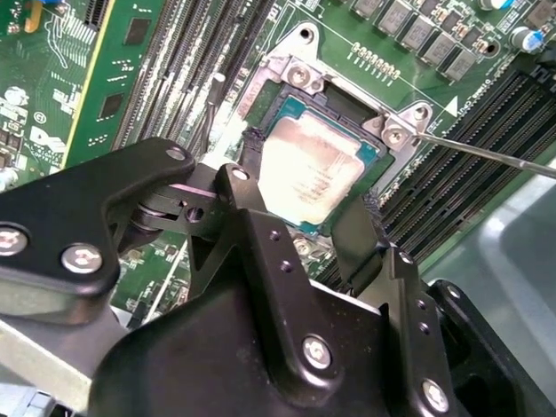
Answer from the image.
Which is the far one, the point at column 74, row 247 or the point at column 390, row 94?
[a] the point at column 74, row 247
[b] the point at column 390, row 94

b

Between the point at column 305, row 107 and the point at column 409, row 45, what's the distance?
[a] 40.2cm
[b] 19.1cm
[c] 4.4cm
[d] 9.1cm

c

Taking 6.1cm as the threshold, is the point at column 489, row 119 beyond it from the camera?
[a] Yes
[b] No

a

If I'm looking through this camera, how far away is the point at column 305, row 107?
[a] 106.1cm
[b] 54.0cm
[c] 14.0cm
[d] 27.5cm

c

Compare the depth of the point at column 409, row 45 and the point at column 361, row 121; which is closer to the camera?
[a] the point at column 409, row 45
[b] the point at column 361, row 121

a

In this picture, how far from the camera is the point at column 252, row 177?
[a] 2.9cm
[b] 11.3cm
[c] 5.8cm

b

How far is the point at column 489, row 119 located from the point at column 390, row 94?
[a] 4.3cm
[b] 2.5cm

a

